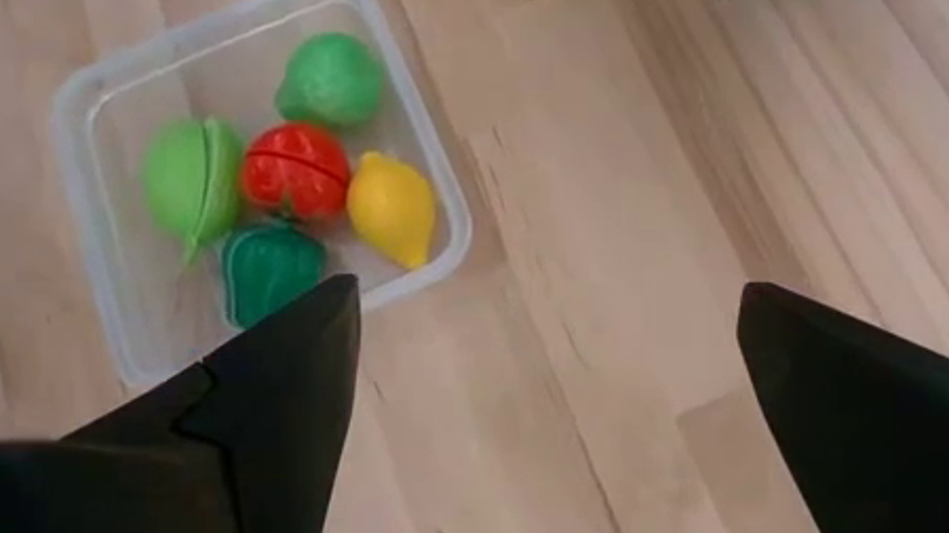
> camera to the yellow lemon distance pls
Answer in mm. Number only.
336
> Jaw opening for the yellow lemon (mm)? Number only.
48
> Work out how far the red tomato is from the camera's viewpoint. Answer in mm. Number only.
328
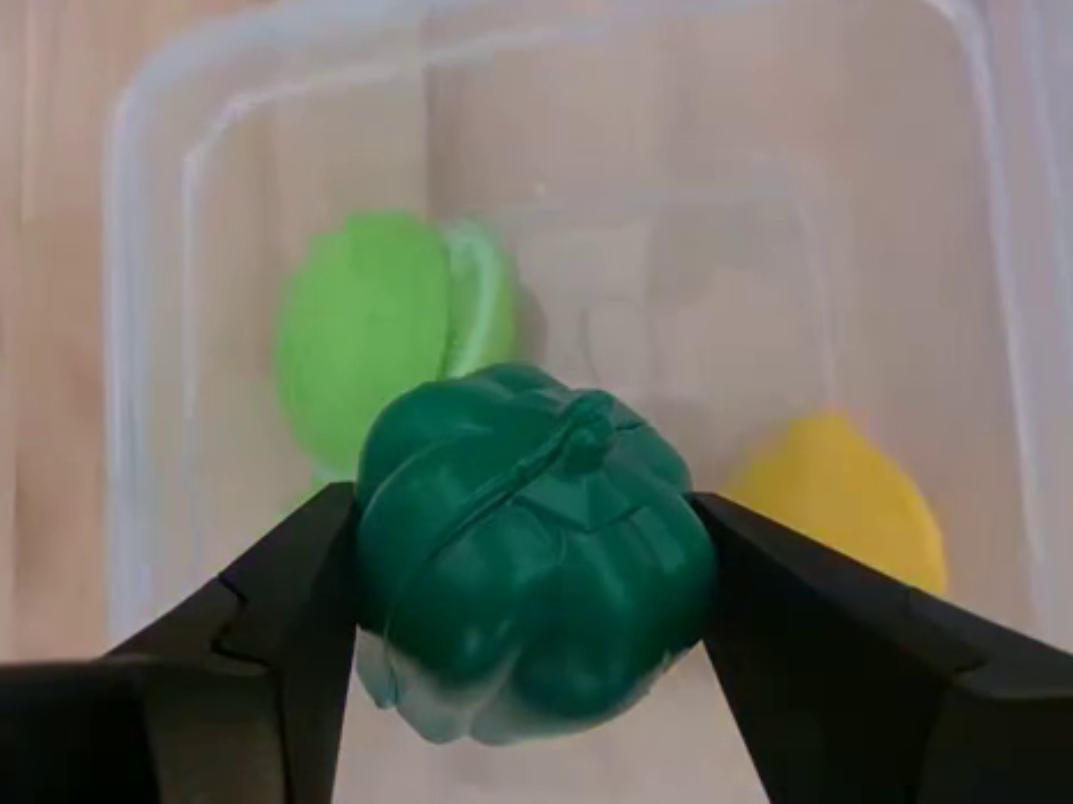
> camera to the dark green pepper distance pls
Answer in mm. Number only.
81
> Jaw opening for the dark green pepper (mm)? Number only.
44
